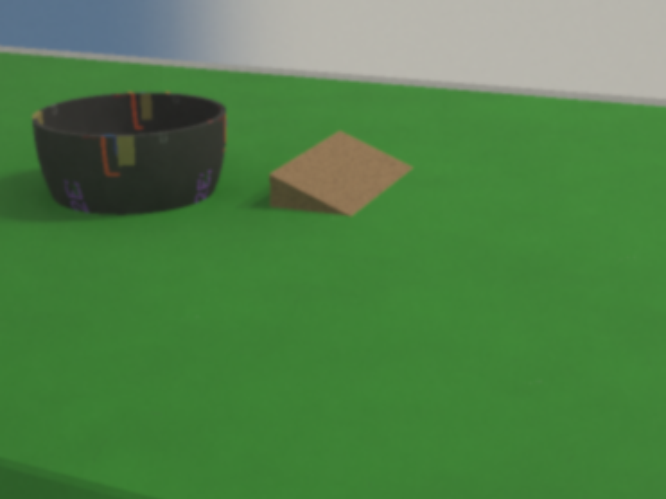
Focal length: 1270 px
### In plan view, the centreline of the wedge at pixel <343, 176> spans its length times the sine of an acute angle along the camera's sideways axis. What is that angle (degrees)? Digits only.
22

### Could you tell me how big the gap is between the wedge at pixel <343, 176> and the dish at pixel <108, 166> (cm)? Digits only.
3.3

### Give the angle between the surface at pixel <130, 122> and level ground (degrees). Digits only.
84

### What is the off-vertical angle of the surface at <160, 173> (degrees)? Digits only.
9

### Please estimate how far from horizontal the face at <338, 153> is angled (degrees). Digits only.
21

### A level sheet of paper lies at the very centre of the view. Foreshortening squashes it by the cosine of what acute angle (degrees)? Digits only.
71

